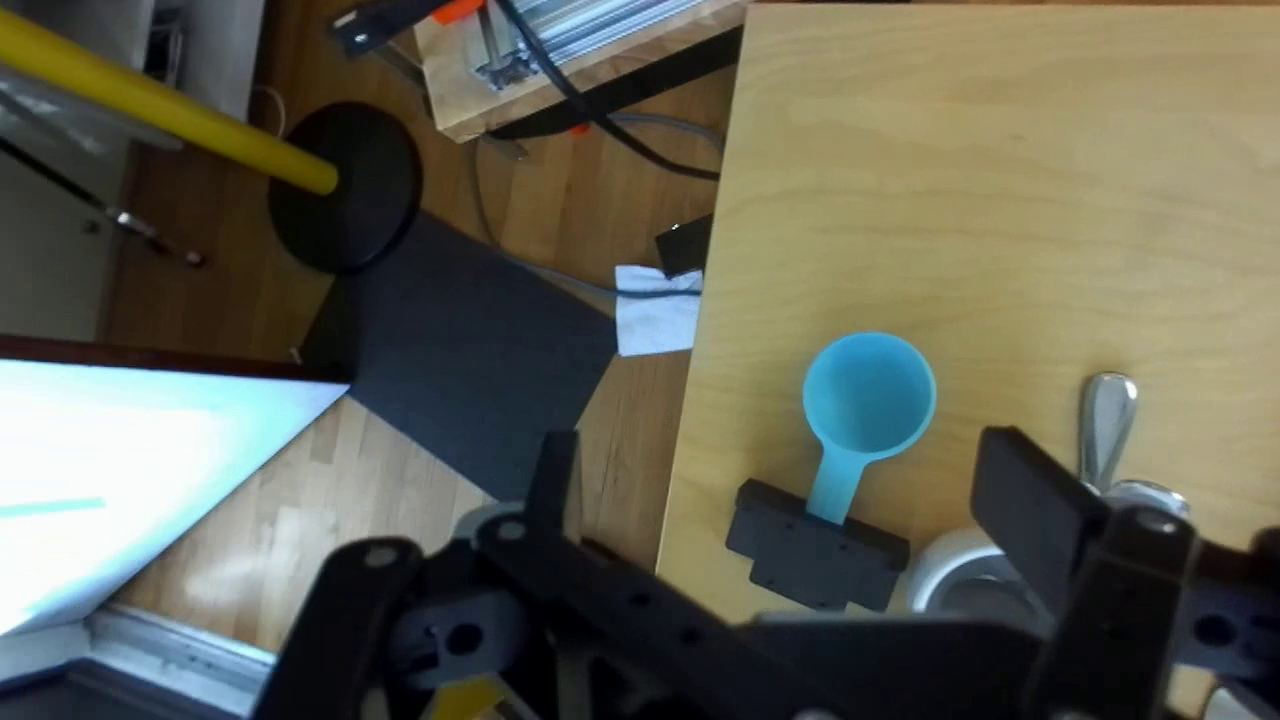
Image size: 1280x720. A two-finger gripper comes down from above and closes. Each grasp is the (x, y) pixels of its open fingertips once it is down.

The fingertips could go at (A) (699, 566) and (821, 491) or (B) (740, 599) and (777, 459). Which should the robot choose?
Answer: B

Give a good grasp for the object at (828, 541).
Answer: [[784, 458], [893, 495]]

